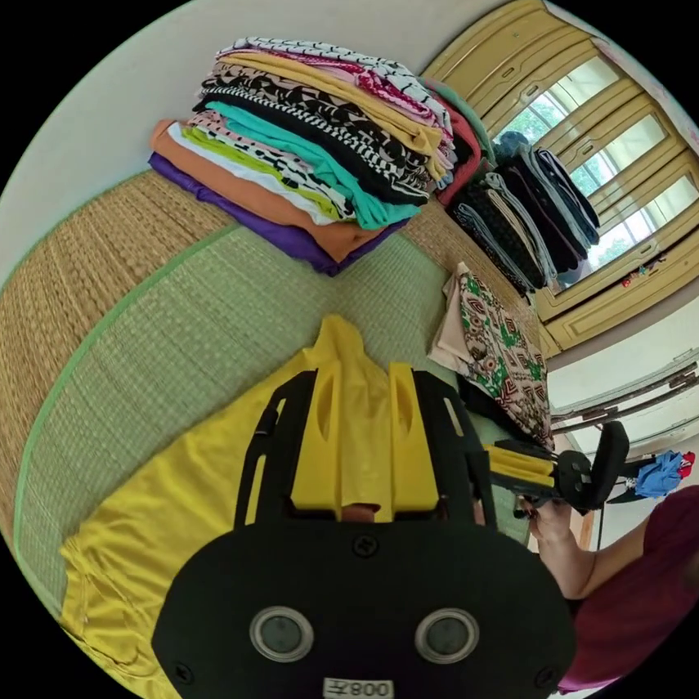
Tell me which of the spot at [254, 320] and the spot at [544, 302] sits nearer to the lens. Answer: the spot at [254, 320]
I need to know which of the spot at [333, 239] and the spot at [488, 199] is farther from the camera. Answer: the spot at [488, 199]
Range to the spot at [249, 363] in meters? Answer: approx. 0.285 m
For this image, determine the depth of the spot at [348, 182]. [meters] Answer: approx. 0.276 m
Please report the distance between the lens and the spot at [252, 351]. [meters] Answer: approx. 0.294 m
